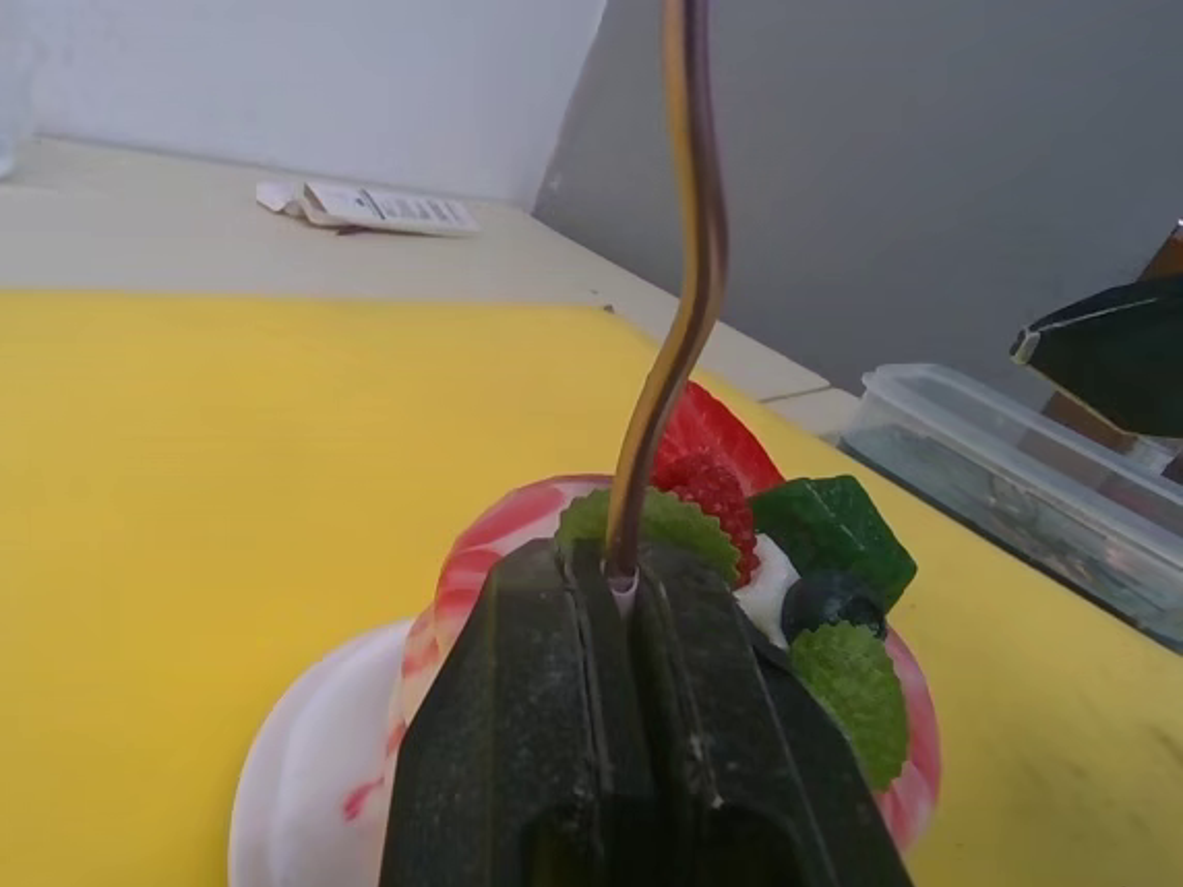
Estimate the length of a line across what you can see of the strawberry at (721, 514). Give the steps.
Actual size ≈ 1.8 cm
Edge pixels: (677, 459), (756, 556)
Apparent size = sqrt((756 - 677)^2 + (556 - 459)^2) = 125 px
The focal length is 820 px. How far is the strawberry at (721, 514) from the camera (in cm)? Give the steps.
Distance from the camera = focal length * actual size / apparent size = 820 * 1.8 / 125 = 11.8 cm
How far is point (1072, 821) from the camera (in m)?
0.23
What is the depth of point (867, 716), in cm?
9.5
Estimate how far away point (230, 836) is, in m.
0.13
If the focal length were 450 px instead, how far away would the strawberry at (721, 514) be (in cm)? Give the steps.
Distance from the camera = focal length * actual size / apparent size = 450 * 1.8 / 125 = 6.5 cm
